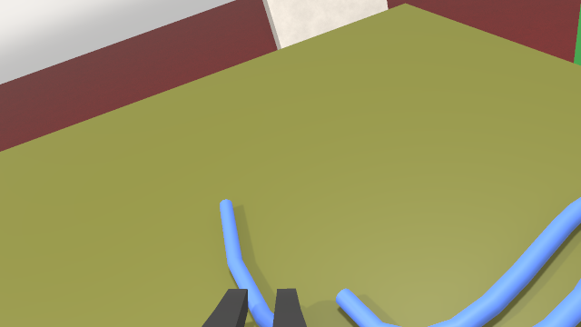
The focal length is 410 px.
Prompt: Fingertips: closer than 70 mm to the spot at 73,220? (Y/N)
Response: N

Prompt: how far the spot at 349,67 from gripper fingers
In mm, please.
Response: It's 225 mm.

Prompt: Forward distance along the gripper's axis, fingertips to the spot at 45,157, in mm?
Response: Around 203 mm to go.

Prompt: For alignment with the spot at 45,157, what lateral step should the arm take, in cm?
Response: Best guess: 20.7 cm left.

